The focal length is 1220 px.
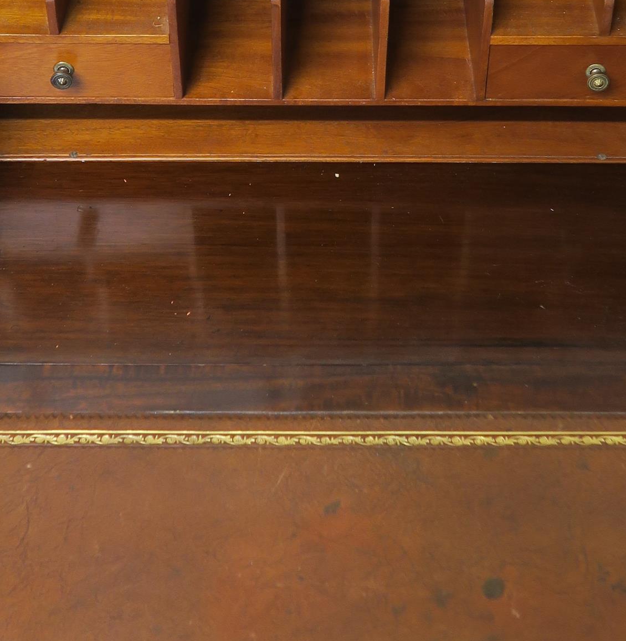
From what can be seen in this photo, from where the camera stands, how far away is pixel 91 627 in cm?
102

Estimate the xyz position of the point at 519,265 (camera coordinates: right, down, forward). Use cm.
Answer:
(22, -6, 128)

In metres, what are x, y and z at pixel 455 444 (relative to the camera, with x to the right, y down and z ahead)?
(0.13, 0.12, 1.13)

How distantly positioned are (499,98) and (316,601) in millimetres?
591

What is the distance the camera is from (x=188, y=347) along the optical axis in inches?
47.8

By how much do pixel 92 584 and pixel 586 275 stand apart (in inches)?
23.4

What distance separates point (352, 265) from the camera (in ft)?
4.22

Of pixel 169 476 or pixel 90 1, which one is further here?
pixel 90 1

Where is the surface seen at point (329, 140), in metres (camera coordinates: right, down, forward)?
(0.02, -0.20, 1.38)

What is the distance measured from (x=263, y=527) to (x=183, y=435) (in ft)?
0.41

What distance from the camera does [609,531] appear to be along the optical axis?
1078 millimetres

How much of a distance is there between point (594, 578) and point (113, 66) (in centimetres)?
72

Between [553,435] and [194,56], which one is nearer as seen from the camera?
[553,435]

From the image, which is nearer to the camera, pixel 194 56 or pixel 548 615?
pixel 548 615

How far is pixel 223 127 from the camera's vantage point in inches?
54.9

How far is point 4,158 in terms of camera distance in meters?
1.38

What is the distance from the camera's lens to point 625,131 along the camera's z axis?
1399mm

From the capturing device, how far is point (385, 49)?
1276 millimetres

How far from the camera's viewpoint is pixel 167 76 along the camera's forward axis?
1304 millimetres

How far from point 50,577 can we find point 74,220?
0.43 metres

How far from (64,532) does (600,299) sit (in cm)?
58
